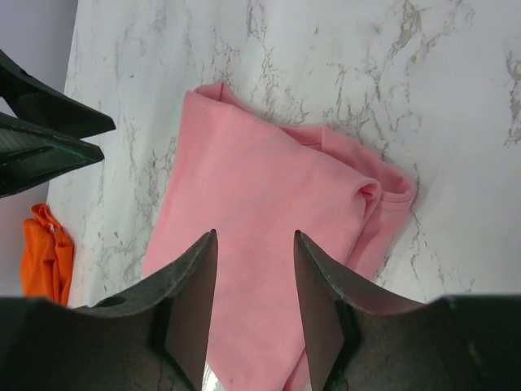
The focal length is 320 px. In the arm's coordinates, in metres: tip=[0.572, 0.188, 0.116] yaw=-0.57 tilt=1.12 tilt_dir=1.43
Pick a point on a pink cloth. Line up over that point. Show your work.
Pink cloth: pixel (254, 179)
Going straight down, the gripper lands at: (328, 236)
Gap right in the picture: about -0.066 m
Gap up in the picture: about 0.044 m
Picture right, in the arm's axes = (cos(yaw), sin(yaw)) = (cos(-0.57), sin(-0.57)) = (0.842, -0.540)
Picture up, in the arm's axes = (-sin(yaw), cos(yaw)) = (0.540, 0.842)
Move = gap right * picture right + gap up * picture up = -0.066 * (0.842, -0.540) + 0.044 * (0.540, 0.842) = (-0.032, 0.073) m
New position = tip + move = (0.572, 0.188) + (-0.032, 0.073) = (0.540, 0.261) m
Distance to move = sqrt((-0.032)^2 + 0.073^2) = 0.080 m
Lined up before moving (within 0.02 m)? 0.080 >= 0.02, so no
